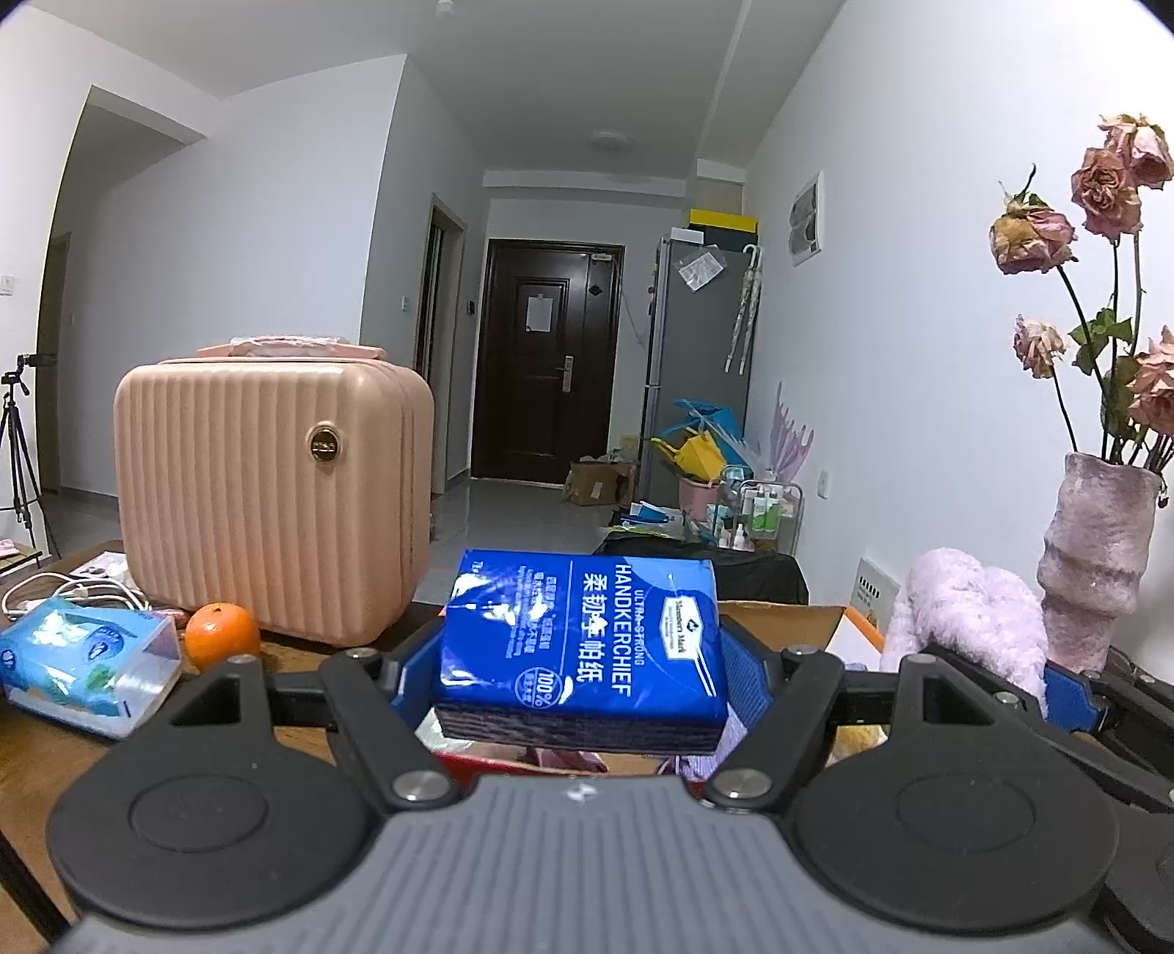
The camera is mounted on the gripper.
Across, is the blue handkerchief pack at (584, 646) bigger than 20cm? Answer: No
